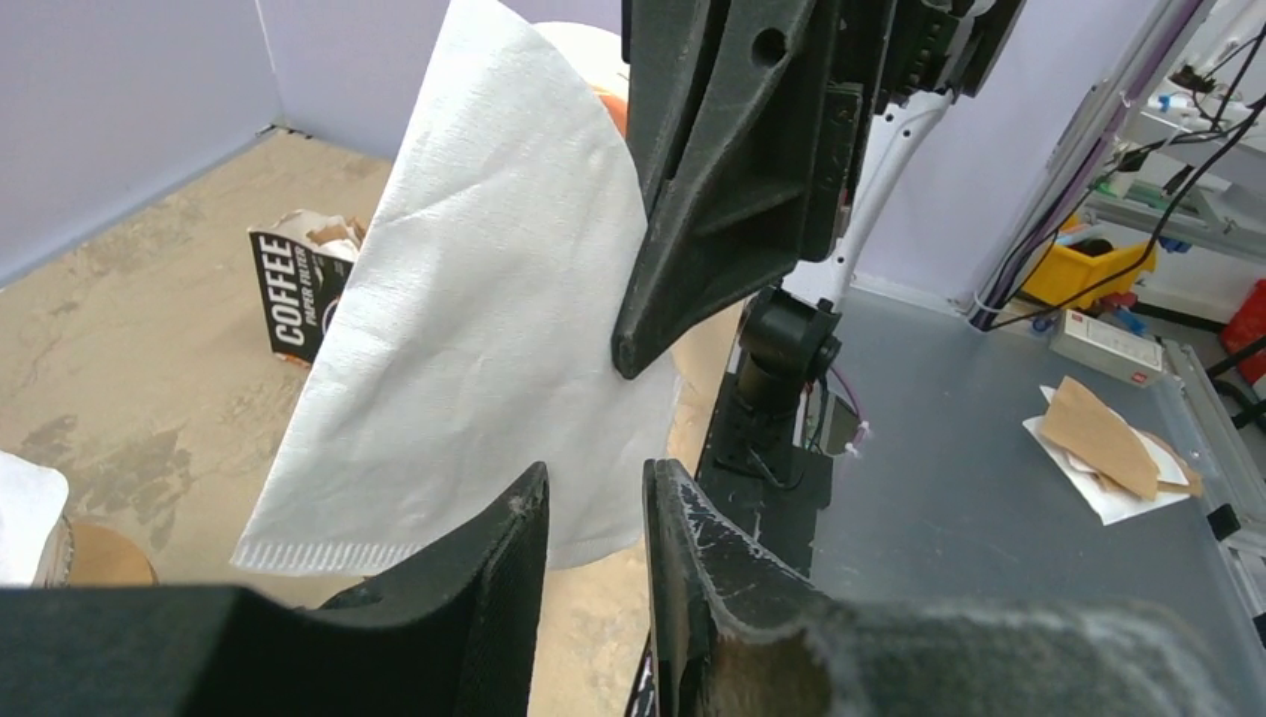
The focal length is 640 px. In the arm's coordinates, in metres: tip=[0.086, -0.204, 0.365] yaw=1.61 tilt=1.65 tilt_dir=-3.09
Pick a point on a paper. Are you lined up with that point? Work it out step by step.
Paper: at (468, 387)
Spot straight below the gripper: (600, 517)
Offset right in the image: about -0.030 m
Offset up in the image: about -0.003 m
Image right, in the arm's axes = (cos(yaw), sin(yaw)) = (cos(1.61), sin(1.61)) = (-0.039, 0.999)
Image up, in the arm's axes = (-sin(yaw), cos(yaw)) = (-0.999, -0.039)
Move = offset right * image right + offset up * image up = -0.030 * (-0.039, 0.999) + (-0.003) * (-0.999, -0.039) = (0.004, -0.030) m
Target = tip + move = (0.086, -0.204) + (0.004, -0.030) = (0.090, -0.234) m
Distance to move = sqrt(0.004^2 + (-0.030)^2) = 0.030 m
Lined up (within 0.02 m)? 0.030 >= 0.02, so no
